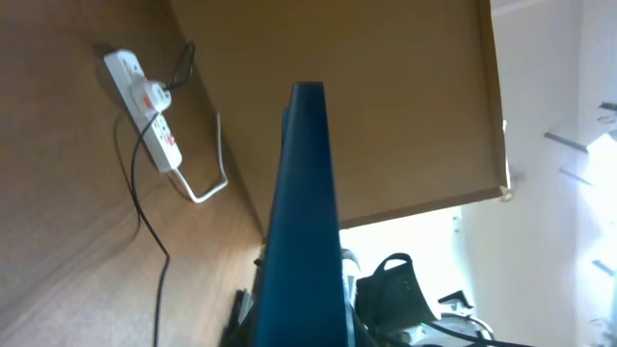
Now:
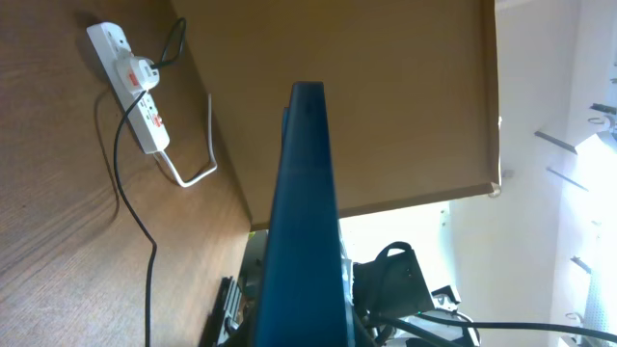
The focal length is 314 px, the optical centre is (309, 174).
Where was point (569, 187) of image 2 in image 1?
[583, 188]
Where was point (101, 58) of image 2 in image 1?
[117, 84]
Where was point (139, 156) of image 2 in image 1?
[154, 175]
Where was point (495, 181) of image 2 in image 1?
[503, 185]
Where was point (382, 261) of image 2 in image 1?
moved
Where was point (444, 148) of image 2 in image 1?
[450, 154]
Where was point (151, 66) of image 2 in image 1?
[164, 89]
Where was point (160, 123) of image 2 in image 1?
[173, 142]
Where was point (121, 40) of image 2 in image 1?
[135, 67]
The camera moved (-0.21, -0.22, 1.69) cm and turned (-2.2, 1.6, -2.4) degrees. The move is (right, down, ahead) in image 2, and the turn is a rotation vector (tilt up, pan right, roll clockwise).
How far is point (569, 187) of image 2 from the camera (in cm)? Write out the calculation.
Match in image 1: (583, 188)
Lens distortion: small
Without the rotation = (583, 188) rotated by (2.2, -1.6, 2.4) degrees = (567, 187)
Shift in x = 567 - 569 = -2 px, too small to triangulate
Estimated depth ≈ 275.4 cm
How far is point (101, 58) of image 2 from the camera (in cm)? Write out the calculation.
Match in image 1: (117, 84)
Lens distortion: small
Without the rotation = (117, 84) rotated by (2.2, -1.6, 2.4) degrees = (107, 61)
Shift in x = 107 - 101 = 6 px, too small to triangulate
Estimated depth ≈ 46.7 cm
